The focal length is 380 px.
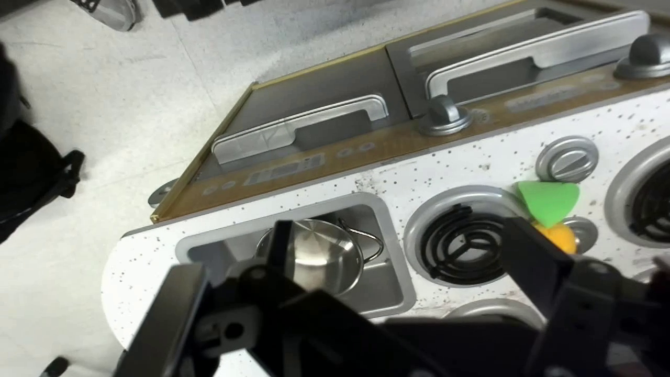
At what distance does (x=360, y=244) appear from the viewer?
459 mm

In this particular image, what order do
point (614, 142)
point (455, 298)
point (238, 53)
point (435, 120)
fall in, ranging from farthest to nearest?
1. point (238, 53)
2. point (455, 298)
3. point (435, 120)
4. point (614, 142)

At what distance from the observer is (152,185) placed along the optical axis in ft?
3.527

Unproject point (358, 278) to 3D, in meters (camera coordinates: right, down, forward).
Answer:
(0.028, 0.108, 0.464)

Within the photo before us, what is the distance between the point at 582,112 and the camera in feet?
1.053

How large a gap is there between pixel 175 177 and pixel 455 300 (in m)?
0.854

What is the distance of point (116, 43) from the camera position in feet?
2.893

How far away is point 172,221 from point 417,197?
267mm

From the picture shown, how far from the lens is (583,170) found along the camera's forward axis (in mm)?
343

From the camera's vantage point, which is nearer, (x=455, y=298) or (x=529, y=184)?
(x=529, y=184)

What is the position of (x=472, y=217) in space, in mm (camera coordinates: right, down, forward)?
(139, 28, 389)

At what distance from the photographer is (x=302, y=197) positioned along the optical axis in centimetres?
39.7

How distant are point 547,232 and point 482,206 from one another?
68 mm

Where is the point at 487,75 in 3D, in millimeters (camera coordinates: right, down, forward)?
(181, -136, 456)

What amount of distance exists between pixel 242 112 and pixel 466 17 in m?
0.471

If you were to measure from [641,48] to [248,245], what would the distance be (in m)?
0.464

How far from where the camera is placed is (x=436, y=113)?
39.1 cm

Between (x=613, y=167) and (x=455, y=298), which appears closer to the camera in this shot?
(x=613, y=167)

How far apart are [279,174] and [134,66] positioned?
2.245ft

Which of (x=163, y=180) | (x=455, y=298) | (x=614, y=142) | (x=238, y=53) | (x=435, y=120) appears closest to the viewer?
(x=614, y=142)

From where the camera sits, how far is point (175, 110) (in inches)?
37.81

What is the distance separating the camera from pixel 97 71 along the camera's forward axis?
919 mm

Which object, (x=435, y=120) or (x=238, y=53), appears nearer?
(x=435, y=120)
